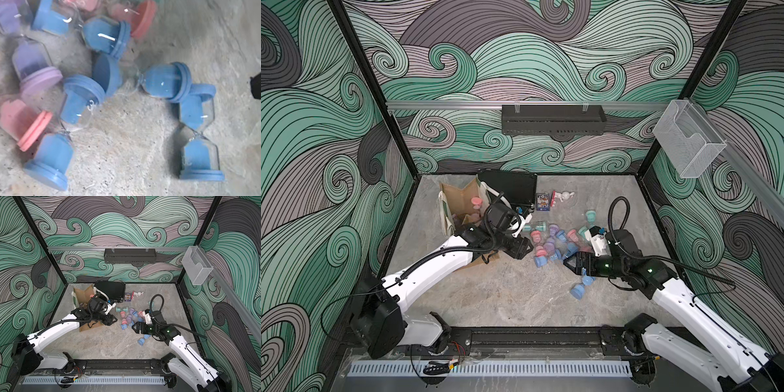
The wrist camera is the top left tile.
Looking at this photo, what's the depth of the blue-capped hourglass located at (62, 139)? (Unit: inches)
Estimated at 10 inches.
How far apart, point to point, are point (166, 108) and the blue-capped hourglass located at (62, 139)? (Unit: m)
Estimated: 0.15 meters.
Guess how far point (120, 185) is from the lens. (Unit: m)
I'd say 0.30 meters.
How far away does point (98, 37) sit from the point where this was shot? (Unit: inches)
That's 12 inches.
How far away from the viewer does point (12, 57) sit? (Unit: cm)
That's 25 centimeters.
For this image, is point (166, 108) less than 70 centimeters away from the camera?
yes
